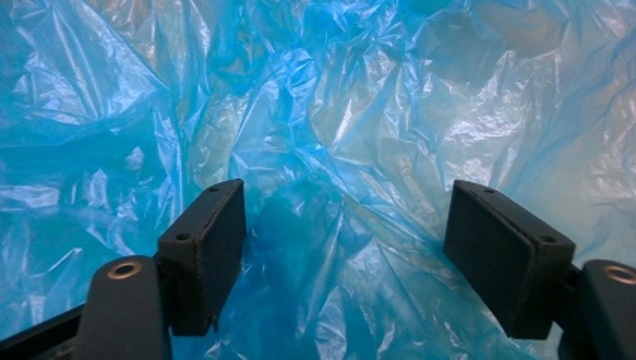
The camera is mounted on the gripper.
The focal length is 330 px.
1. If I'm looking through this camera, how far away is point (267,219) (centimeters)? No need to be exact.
11 centimeters
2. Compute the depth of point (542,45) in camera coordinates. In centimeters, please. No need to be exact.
15 centimeters
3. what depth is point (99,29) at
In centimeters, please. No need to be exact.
15 centimeters
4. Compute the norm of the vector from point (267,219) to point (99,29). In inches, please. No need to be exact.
5 inches
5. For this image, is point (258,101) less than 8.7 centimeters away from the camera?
no
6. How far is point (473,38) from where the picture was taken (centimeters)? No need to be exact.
16 centimeters
